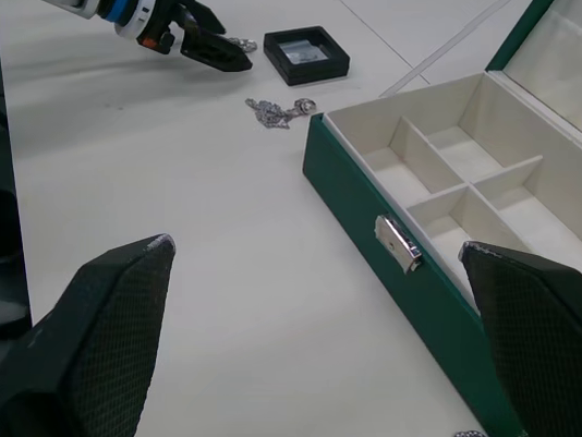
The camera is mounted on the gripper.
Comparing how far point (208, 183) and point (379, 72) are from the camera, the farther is point (379, 72).
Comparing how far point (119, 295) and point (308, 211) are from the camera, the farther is point (308, 211).
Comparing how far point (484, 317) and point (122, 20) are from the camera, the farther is point (122, 20).
